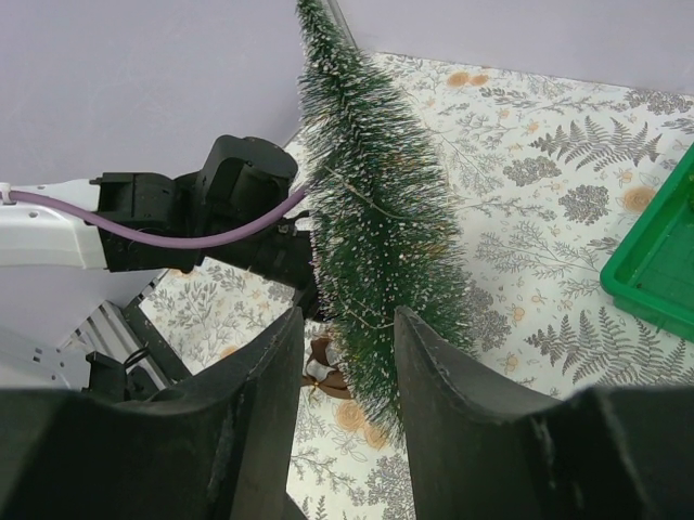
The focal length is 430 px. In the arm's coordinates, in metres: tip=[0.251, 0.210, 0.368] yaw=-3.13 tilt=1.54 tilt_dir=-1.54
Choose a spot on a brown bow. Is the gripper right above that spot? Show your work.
Brown bow: at (333, 385)
Going straight down, the gripper lands at: (492, 491)
Error right in the image ≈ -0.158 m
Error up in the image ≈ 0.122 m
Image right, in the arm's axes = (cos(yaw), sin(yaw)) = (cos(-3.13), sin(-3.13)) = (-1.000, -0.012)
Image up, in the arm's axes = (-sin(yaw), cos(yaw)) = (0.012, -1.000)
Move = error right × image right + error up × image up = -0.158 × (-1.000, -0.012) + 0.122 × (0.012, -1.000) = (0.159, -0.120) m
Goal = tip + move = (0.251, 0.210) + (0.159, -0.120) = (0.410, 0.090) m
Length of the move = √(0.159² + (-0.120)²) = 0.199 m
Lined up (within 0.02 m)? 0.199 ≥ 0.02, so no
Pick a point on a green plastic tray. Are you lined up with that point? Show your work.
Green plastic tray: at (646, 275)
Going straight down, the gripper lands at: (492, 491)
Error right in the image ≈ 0.202 m
Error up in the image ≈ 0.192 m
Image right, in the arm's axes = (cos(yaw), sin(yaw)) = (cos(-3.13), sin(-3.13)) = (-1.000, -0.012)
Image up, in the arm's axes = (-sin(yaw), cos(yaw)) = (0.012, -1.000)
Move = error right × image right + error up × image up = 0.202 × (-1.000, -0.012) + 0.192 × (0.012, -1.000) = (-0.200, -0.194) m
Goal = tip + move = (0.251, 0.210) + (-0.200, -0.194) = (0.051, 0.016) m
Length of the move = √((-0.200)² + (-0.194)²) = 0.279 m
Lined up (within 0.02 m)? 0.279 ≥ 0.02, so no
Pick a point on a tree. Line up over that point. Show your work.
Tree: at (386, 249)
Going straight down, the gripper lands at: (492, 491)
Error right in the image ≈ -0.009 m
Error up in the image ≈ 0.098 m
Image right, in the arm's axes = (cos(yaw), sin(yaw)) = (cos(-3.13), sin(-3.13)) = (-1.000, -0.012)
Image up, in the arm's axes = (-sin(yaw), cos(yaw)) = (0.012, -1.000)
Move = error right × image right + error up × image up = -0.009 × (-1.000, -0.012) + 0.098 × (0.012, -1.000) = (0.010, -0.098) m
Goal = tip + move = (0.251, 0.210) + (0.010, -0.098) = (0.261, 0.112) m
Length of the move = √(0.010² + (-0.098)²) = 0.099 m
Lined up to begin with (within 0.02 m)? 0.099 ≥ 0.02, so no
